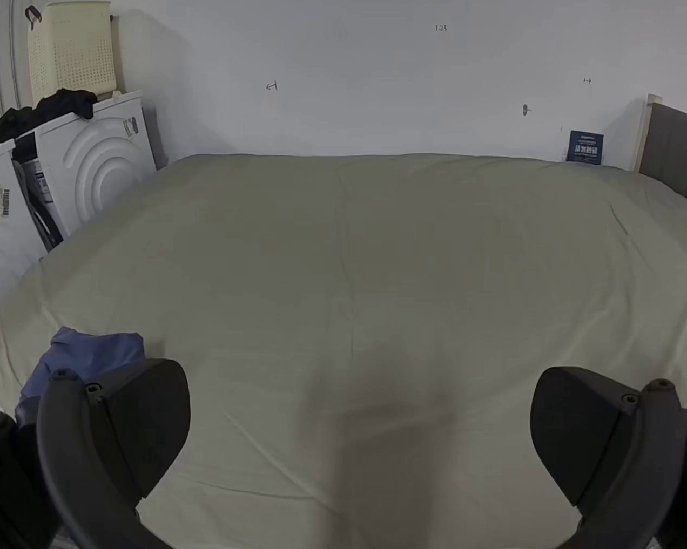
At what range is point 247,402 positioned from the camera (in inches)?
13.23

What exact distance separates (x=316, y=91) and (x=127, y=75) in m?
0.99

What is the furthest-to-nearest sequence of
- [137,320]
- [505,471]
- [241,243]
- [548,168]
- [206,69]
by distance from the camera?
[206,69] → [548,168] → [241,243] → [137,320] → [505,471]

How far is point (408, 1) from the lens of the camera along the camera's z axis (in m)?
0.73

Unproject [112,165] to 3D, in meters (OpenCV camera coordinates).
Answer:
(-0.911, -0.375, 0.922)

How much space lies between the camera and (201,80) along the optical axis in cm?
101.9

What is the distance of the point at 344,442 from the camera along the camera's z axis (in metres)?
0.30

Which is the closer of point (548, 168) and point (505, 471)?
point (505, 471)

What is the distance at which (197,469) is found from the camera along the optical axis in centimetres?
26.8

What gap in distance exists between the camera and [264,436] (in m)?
0.30

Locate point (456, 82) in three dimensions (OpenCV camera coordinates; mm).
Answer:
(398, -672, 885)

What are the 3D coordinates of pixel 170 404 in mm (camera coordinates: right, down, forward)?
(-51, 40, 79)

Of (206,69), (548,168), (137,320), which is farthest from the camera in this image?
(206,69)

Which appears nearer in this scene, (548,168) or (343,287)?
(343,287)

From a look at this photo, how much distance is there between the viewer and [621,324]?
0.34 metres

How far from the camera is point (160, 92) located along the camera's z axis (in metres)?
1.07

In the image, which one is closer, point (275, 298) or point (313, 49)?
point (275, 298)

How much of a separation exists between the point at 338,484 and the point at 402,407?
0.11 meters

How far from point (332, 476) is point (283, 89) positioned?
3.889 ft

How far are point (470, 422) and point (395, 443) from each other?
84 millimetres

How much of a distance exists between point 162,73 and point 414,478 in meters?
1.58

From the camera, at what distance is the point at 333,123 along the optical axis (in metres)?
1.06

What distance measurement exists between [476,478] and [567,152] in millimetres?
1248
